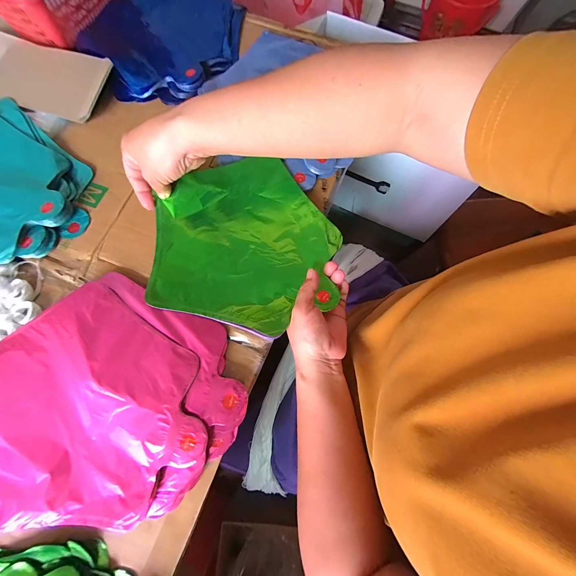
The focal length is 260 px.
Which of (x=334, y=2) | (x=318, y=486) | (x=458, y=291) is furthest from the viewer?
(x=334, y=2)

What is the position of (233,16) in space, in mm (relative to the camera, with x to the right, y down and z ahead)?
(-92, -456, 443)

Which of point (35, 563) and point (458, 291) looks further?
point (35, 563)

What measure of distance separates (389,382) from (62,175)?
46.4cm

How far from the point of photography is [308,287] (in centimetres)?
30.5

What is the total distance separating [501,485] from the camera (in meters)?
0.13

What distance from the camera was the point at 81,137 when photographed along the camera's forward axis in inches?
14.87

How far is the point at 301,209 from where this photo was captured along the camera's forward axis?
342mm

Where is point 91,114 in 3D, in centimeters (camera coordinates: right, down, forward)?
(-28.8, -25.5, 38.7)

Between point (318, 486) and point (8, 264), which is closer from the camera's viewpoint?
point (318, 486)

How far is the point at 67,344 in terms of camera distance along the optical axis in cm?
28.7

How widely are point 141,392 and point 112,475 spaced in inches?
3.08

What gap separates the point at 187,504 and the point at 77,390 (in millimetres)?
163

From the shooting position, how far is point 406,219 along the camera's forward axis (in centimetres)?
64.4

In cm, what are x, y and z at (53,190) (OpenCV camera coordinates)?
(-29.7, -12.4, 33.5)

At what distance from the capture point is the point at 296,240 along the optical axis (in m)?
0.34

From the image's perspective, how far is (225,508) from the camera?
0.63 meters

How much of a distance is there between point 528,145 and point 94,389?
0.41 meters

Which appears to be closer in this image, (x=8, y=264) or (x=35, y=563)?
(x=35, y=563)

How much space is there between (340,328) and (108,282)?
0.28 meters

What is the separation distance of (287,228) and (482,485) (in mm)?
290

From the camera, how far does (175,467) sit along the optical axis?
0.26m

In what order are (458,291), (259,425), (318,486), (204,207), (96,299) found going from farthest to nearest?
(259,425)
(204,207)
(96,299)
(318,486)
(458,291)
